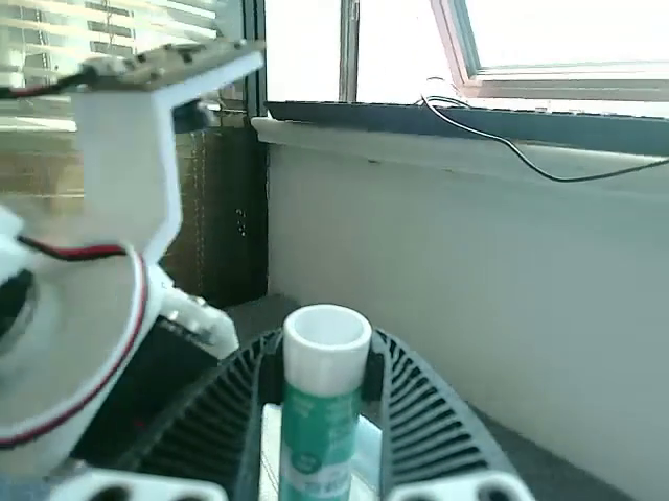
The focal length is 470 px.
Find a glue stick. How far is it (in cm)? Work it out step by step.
Pixel: (322, 419)
Opposite edges: (283, 401), (359, 403)
Size in pixels = sqrt((359 - 283)^2 + (403 - 401)^2) = 76 px
Actual size: about 1.9 cm
Distance from the camera = focal length * actual size / size in pixels = 470 * 1.9 / 76 = 11.8 cm
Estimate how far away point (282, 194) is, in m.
0.631
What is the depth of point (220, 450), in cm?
8.4
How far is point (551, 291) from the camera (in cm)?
39.6
